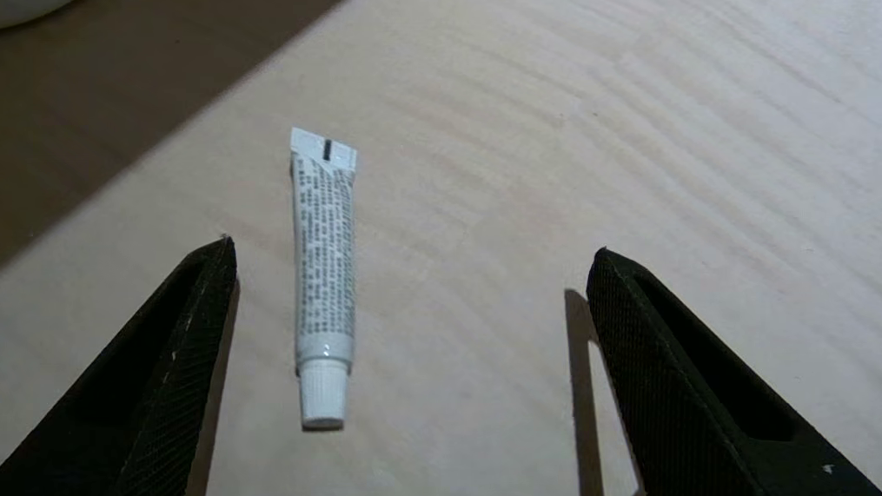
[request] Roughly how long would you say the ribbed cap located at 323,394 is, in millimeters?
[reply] 14
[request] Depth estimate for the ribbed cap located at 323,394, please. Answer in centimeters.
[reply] 11.6
